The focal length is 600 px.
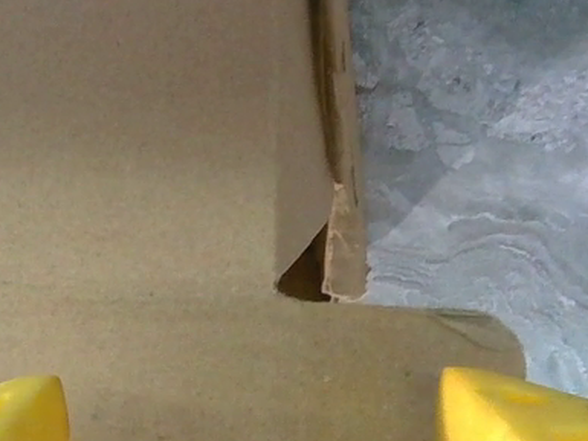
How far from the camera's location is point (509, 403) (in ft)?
0.27

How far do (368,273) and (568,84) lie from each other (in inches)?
3.55

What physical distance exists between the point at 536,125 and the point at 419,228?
5.0 centimetres

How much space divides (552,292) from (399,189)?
2.35 inches

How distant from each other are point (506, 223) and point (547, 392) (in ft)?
0.42

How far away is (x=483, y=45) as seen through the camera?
0.20 meters

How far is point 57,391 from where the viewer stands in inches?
3.54

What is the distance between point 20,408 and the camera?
0.08 metres

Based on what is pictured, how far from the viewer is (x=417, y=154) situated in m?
0.21

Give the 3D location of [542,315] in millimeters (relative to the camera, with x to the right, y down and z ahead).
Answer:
(82, 31, 208)

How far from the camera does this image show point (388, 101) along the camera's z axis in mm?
204

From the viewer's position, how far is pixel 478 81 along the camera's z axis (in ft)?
0.65

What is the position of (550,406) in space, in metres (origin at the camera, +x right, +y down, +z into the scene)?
(0.032, 0.024, 0.080)

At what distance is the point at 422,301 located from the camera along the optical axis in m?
0.21

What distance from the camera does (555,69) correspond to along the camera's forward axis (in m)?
0.19

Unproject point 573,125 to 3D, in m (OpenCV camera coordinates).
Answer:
(0.089, -0.030, 0.195)
